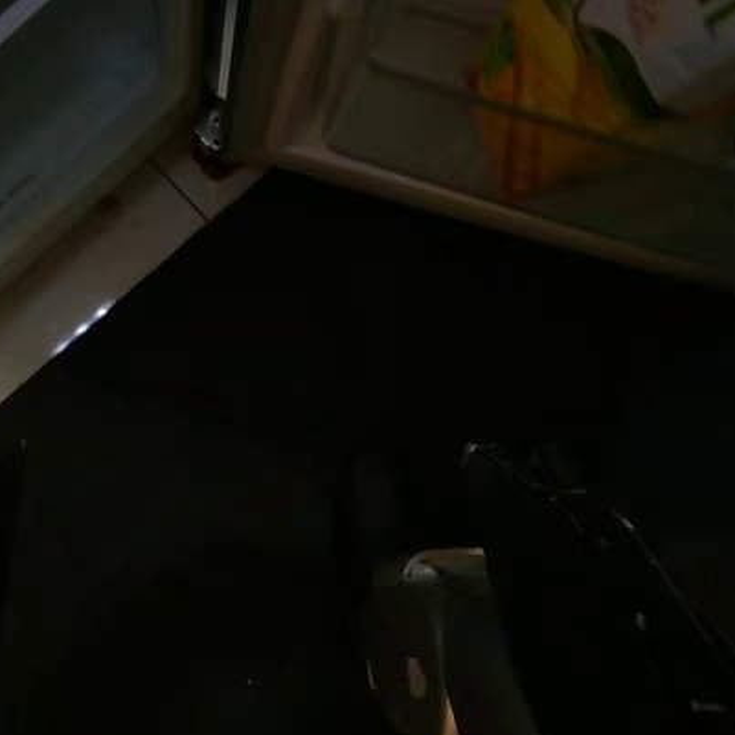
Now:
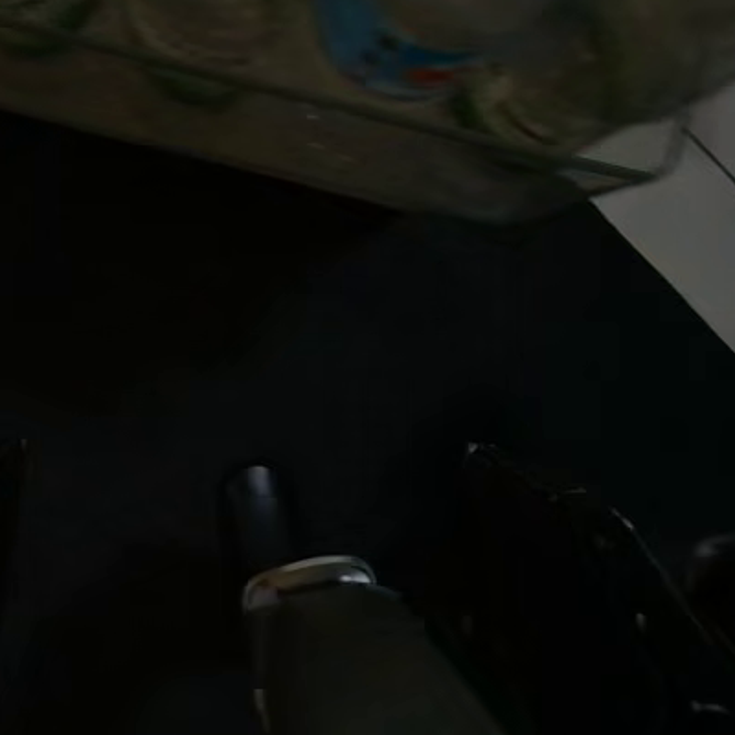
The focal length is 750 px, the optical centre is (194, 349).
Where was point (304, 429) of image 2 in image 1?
[662, 512]
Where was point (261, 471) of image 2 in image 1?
hidden
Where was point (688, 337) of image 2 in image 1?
out of view
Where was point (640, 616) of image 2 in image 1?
on the gripper
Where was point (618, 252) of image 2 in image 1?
out of view
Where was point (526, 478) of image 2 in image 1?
on the gripper
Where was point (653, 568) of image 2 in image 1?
on the gripper
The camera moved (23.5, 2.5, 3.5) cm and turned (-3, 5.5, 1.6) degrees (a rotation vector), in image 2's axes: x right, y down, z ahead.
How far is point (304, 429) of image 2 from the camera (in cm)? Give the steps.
In image 1: (662, 512)
Lens distortion: small
Corrected for the turn = (662, 512) rotated by (3, -5.5, -1.6) degrees = (567, 453)
Parallax in x = 567 − 304 = 263 px
Pixels from centre = 567 − 194 = 373 px
Depth = (focal length × move right − pixels from centre × move ahead) ÷ parallax = (750 × 23.5 − 373 × 3.5) ÷ 263 = (17625 − 1305.5) ÷ 263 = 16319.5 ÷ 263 = 62.1 cm
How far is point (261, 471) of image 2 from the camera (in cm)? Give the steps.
In image 1: hidden, so can't triangulate
Depth ≈ 60.1 cm
